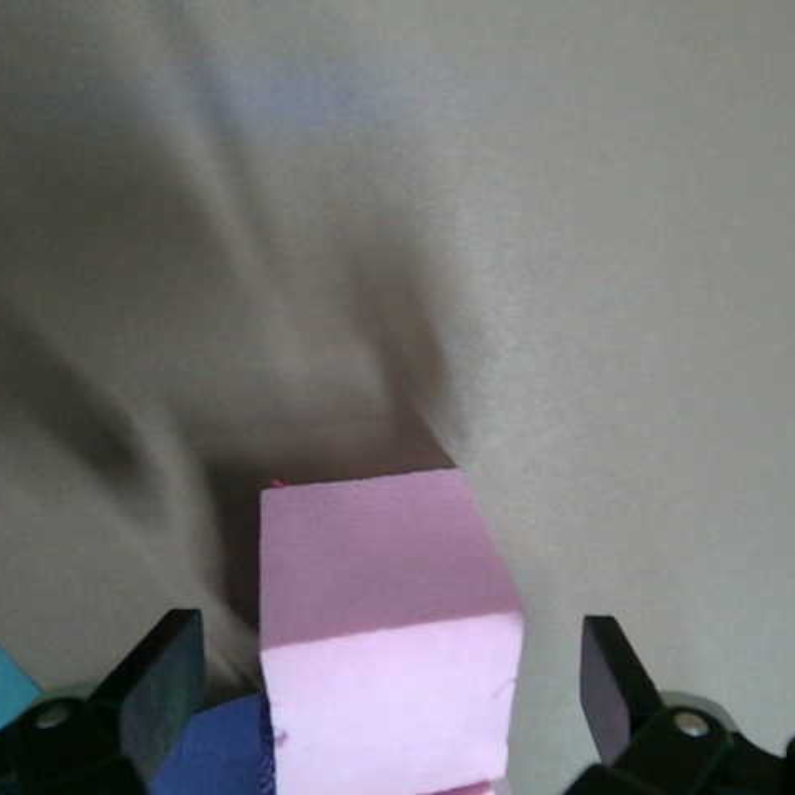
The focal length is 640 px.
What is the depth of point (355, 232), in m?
0.158
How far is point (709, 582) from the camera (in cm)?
24.5
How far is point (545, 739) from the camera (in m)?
0.268
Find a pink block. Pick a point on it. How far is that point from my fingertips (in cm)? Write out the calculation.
Where the fingertips would meet: at (393, 647), depth ≈ 16.4 cm
Pink block: at (390, 605), depth ≈ 13.8 cm
Forward = object depth - fingertip depth = 13.8 - 16.4 = -2.6 cm
Right of the fingertips ≈ 0.1 cm
Down from the fingertips ≈ -1.9 cm
Distance = sqrt(forward^2 + right^2 + down^2) = sqrt((-2.6)^2 + 0.1^2 + (-1.9)^2) = 3.2 cm
